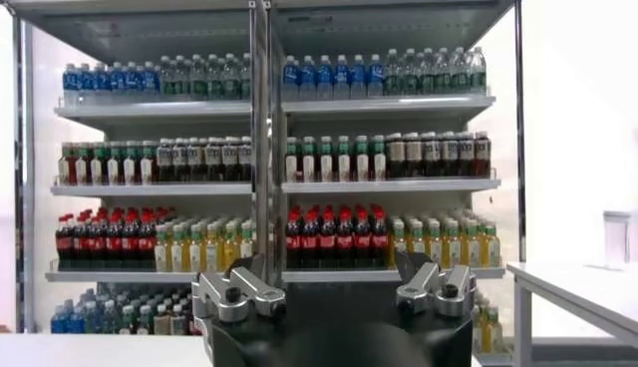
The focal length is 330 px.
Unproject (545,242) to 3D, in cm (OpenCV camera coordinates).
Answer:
(123.4, 30.5, 181.6)

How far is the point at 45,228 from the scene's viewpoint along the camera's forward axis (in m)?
2.010

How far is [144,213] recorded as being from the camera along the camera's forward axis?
4.952 ft

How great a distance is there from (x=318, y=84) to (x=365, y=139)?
1.023ft

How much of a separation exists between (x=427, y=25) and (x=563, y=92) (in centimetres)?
96.8

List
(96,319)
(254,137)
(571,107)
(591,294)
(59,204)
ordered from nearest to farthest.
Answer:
(591,294)
(254,137)
(96,319)
(571,107)
(59,204)

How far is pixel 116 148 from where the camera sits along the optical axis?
4.590ft

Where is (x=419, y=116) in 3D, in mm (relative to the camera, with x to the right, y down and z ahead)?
(447, -331, 1532)

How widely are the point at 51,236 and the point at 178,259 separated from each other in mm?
1256

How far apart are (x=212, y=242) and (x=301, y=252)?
0.366 metres

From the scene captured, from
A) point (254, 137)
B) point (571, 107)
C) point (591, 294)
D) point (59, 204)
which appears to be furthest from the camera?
point (59, 204)

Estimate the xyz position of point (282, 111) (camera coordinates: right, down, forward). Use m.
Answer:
(-0.167, -0.317, 1.375)

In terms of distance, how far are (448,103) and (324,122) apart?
56.7 cm

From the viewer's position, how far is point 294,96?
1414 mm

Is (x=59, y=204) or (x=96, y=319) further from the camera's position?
(x=59, y=204)

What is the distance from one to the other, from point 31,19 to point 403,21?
1520 mm

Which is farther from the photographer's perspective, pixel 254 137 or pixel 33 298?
pixel 33 298

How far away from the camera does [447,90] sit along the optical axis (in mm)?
1378

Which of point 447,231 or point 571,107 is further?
point 571,107

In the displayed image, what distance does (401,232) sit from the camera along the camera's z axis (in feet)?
4.328

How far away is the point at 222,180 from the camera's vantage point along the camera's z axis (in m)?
1.401

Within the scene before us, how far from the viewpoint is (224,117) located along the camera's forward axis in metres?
1.499

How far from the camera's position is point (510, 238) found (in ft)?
5.445
